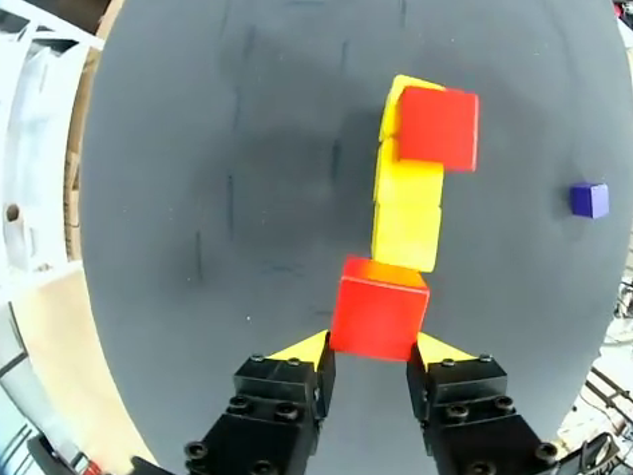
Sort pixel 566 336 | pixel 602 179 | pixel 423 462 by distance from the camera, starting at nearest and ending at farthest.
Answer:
1. pixel 602 179
2. pixel 566 336
3. pixel 423 462

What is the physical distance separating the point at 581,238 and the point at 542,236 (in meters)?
0.062

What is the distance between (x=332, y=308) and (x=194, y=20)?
307mm

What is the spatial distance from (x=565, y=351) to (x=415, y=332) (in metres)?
0.304

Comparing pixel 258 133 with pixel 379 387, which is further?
pixel 379 387

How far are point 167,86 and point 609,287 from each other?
0.539 meters

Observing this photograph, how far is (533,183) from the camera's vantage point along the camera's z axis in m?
0.195

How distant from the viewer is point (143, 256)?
0.797 ft

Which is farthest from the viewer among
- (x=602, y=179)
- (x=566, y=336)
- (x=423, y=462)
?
(x=423, y=462)

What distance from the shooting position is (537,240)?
0.203 m

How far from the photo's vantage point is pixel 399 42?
188mm

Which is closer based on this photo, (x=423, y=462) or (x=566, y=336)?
(x=566, y=336)

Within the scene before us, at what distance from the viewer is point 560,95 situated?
174mm

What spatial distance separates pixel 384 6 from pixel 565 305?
0.357 metres

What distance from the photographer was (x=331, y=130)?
0.207m

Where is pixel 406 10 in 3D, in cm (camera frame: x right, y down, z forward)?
(6.8, -20.3, 18.0)

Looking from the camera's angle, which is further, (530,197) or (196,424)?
(196,424)

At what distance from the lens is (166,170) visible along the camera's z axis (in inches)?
8.90

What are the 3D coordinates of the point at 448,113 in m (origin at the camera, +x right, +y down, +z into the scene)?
(0.048, -0.047, 0.090)

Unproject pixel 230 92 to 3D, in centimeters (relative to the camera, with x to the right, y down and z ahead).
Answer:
(-7.8, -12.0, 21.0)

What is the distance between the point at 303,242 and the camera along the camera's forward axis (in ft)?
0.737

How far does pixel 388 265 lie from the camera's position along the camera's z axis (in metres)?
0.111

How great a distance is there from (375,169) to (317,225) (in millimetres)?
63
